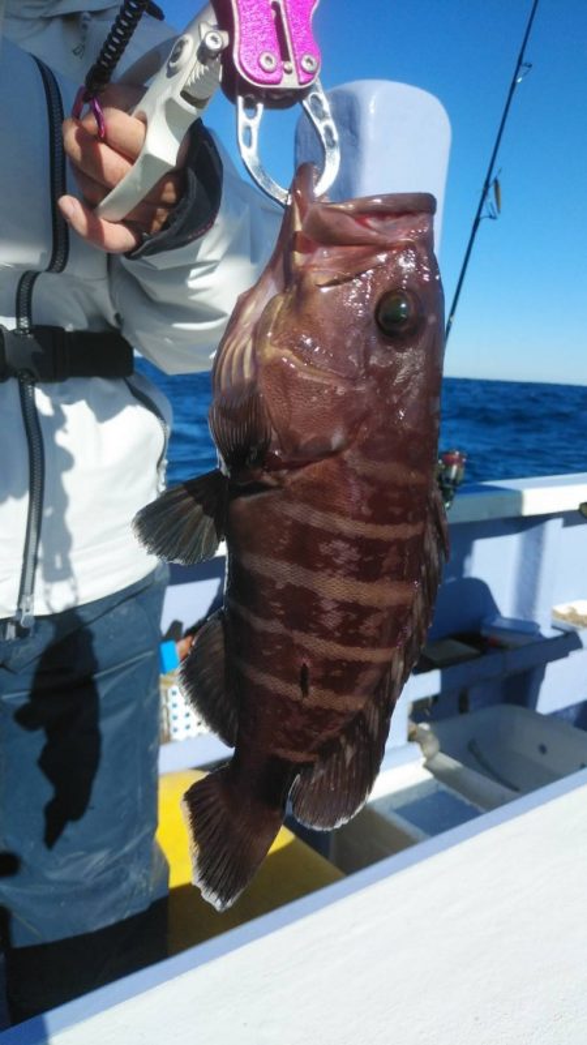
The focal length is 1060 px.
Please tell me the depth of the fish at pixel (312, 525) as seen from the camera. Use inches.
23.4 inches
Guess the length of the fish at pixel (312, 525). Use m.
0.410 meters
